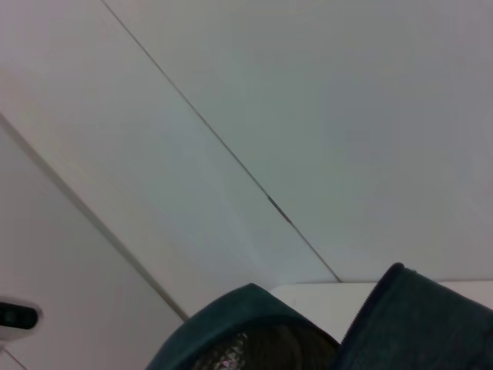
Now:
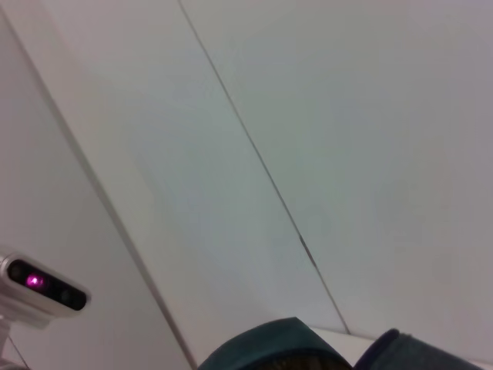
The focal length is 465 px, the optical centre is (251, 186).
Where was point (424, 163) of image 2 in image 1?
[367, 88]
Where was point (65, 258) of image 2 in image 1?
[55, 271]
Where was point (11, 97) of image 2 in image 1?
out of view
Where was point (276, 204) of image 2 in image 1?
[236, 169]
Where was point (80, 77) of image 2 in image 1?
[11, 83]
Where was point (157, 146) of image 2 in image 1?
[105, 136]
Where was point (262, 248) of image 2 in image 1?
[236, 217]
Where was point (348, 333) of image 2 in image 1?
[339, 281]
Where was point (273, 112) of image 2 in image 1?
[203, 71]
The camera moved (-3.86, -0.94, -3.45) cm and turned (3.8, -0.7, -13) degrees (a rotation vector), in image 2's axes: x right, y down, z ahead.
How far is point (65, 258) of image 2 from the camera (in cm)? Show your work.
Same point in image 1: (55, 271)
Lens distortion: small
With the camera's turn undone = (55, 271) rotated by (-3.8, 0.7, 13) degrees = (42, 256)
Disparity in x = 42 - 65 = -23 px
Pixels from centre = 42 - 251 = -209 px
Depth = (focal length * move right - pixels from centre * move ahead) / disparity = (465 * (-3.86) - (-209) * (-3.45)) / (-23) = (-1794.9 - 721.05) / (-23) = -2515.95 / (-23) = 109.4 cm
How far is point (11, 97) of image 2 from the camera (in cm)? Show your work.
Same point in image 1: out of view, so can't triangulate
Estimated depth ~ 109.4 cm
